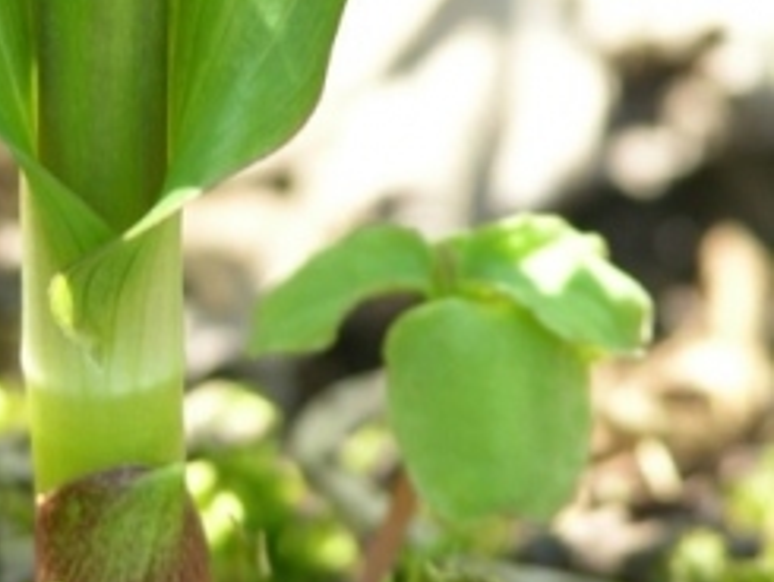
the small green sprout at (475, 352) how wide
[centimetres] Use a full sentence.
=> The true width of the small green sprout at (475, 352) is 2.0 cm.
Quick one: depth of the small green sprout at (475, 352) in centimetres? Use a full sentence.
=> From the lens, the small green sprout at (475, 352) is about 23.0 cm away.
